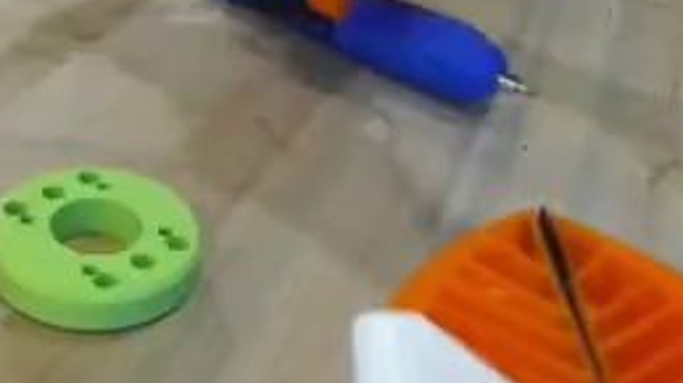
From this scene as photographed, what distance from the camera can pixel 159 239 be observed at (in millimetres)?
403

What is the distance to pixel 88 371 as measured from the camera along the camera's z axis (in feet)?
1.19

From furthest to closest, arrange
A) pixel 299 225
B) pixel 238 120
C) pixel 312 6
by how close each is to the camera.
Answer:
pixel 312 6 → pixel 238 120 → pixel 299 225

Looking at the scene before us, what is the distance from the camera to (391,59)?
0.58 m

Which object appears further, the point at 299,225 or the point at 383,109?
the point at 383,109

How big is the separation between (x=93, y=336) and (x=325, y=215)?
139 mm

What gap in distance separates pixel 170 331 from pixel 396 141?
0.20m

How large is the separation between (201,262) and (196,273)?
22 mm

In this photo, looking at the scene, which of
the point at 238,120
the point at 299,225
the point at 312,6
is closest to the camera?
the point at 299,225

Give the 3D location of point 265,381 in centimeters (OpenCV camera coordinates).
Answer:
(-3.0, 7.5, 37.6)

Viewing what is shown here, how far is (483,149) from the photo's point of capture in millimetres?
552

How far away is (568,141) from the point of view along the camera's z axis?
1.901 feet

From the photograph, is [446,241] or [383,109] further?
[383,109]

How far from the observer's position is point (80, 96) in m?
0.52

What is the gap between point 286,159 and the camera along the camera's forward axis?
1.660ft

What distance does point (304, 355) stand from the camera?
393 millimetres

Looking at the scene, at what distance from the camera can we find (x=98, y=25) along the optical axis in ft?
1.92

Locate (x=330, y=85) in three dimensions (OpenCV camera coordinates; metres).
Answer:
(-0.007, -0.064, 0.579)

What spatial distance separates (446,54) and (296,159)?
12.6 cm

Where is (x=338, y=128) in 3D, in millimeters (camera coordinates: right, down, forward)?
(-2, -36, 541)

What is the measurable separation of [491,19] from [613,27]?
0.10m

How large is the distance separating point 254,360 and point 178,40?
0.27m
